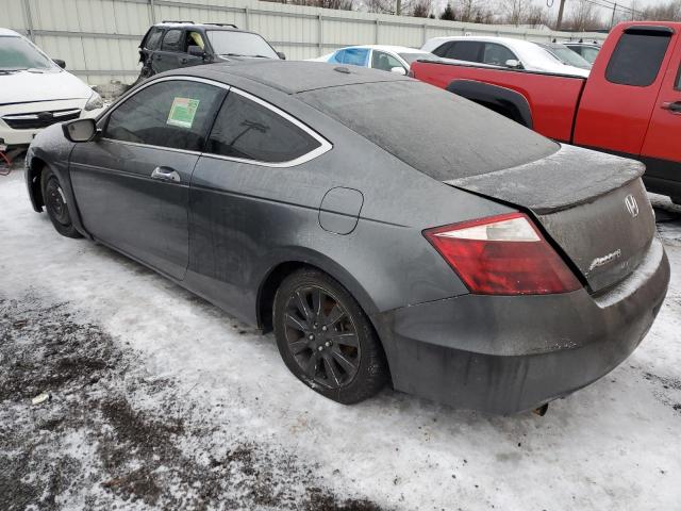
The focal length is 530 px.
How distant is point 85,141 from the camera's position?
3768mm

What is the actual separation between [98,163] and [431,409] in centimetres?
281

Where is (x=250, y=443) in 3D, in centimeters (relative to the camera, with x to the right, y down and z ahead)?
(-40, 84, 235)

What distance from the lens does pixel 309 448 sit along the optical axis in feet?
7.64

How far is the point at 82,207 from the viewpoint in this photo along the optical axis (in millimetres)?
4074

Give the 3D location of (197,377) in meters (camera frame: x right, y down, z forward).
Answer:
(-0.76, 0.64, 2.79)

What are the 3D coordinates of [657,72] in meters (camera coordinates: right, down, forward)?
(2.99, -1.72, 5.00)

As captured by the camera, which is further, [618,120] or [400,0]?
[400,0]

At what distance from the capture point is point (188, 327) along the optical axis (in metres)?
3.26

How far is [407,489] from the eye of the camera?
2129mm

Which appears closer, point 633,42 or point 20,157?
point 633,42

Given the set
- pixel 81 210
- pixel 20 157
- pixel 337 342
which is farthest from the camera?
pixel 20 157

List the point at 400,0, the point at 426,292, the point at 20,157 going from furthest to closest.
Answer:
the point at 400,0, the point at 20,157, the point at 426,292

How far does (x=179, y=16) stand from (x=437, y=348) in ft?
60.1

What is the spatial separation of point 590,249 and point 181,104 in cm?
241

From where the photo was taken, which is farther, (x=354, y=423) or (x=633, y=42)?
(x=633, y=42)

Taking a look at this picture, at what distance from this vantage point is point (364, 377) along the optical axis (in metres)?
2.41

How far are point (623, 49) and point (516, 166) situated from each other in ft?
12.5

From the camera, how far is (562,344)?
200cm

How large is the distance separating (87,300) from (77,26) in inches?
568

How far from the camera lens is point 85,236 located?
4.27 m

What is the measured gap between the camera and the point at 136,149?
3426mm

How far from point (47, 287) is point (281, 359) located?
1.92 meters
